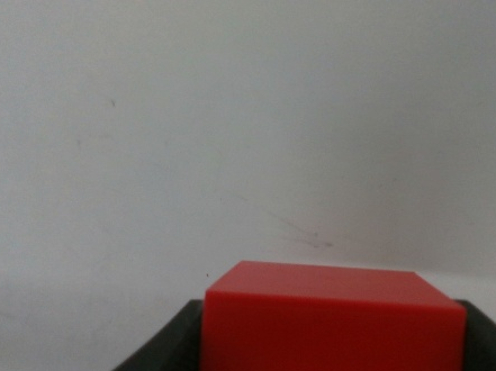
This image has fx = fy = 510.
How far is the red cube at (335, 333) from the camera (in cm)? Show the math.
Actual size ≈ 5.3 cm
Edge pixels: (201, 333), (463, 333)
Size in the image = 463 - 201 = 262 px
Depth = focal length * actual size / size in the image = 510 * 5.3 / 262 = 10.3 cm
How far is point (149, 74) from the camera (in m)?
0.185
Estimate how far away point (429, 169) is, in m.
0.179
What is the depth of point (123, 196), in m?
0.187
